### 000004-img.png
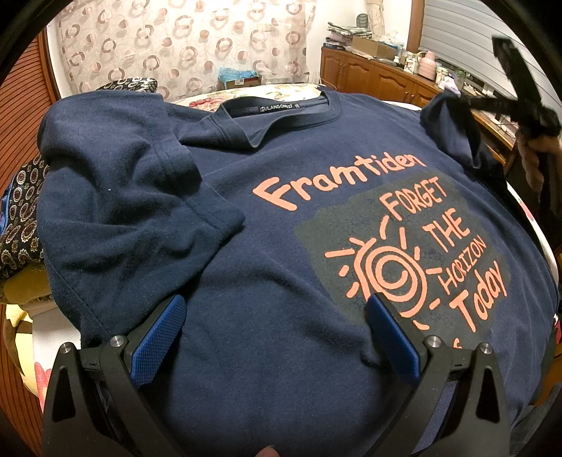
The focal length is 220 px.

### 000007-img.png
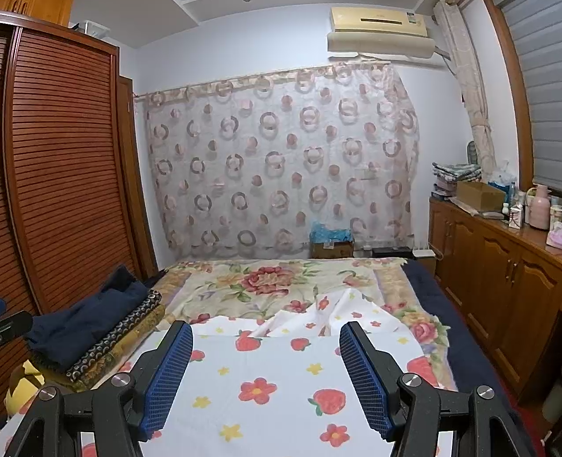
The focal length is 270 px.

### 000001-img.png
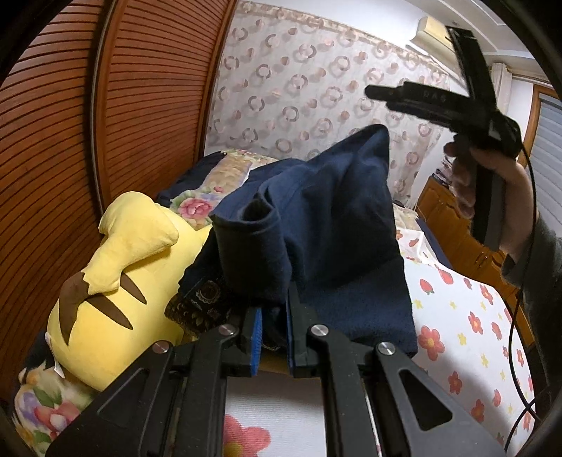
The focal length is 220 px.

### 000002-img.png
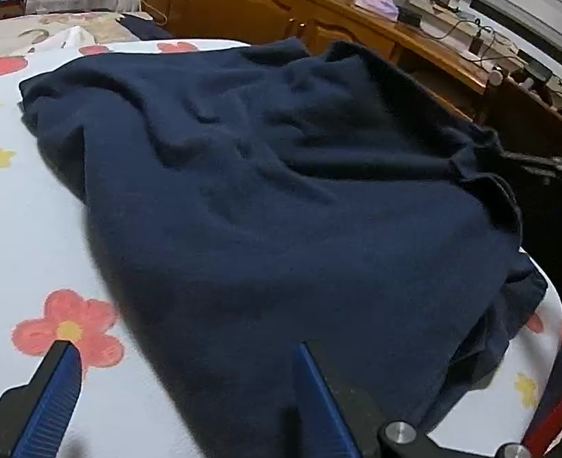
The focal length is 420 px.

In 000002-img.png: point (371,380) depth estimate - 152 millimeters
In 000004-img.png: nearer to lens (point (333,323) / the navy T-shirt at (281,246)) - Point (333,323)
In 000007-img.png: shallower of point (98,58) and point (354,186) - Point (98,58)
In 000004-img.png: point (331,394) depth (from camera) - 79 millimeters
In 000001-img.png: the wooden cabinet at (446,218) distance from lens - 1518 millimeters
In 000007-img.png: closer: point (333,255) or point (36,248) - Point (36,248)
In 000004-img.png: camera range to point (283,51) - 1436 millimeters
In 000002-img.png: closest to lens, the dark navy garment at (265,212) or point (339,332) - Point (339,332)
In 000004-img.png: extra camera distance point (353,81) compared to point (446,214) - 1276 millimeters
